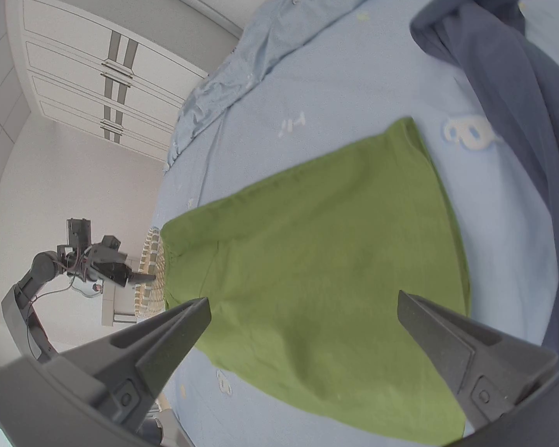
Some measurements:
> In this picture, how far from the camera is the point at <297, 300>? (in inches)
6.6 inches
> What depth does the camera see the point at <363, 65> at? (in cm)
19.1 centimetres
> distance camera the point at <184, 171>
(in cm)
72.6 centimetres
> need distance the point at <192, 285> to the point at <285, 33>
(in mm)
521 millimetres
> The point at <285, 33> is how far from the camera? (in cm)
31.4 centimetres
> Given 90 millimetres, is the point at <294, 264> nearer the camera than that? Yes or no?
No
